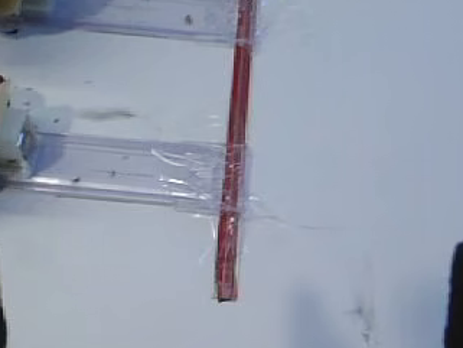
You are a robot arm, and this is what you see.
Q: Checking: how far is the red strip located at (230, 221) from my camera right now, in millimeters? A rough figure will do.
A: 378
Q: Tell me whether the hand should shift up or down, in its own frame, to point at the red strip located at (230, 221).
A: down
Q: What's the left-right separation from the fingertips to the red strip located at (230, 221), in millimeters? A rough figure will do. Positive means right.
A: +4
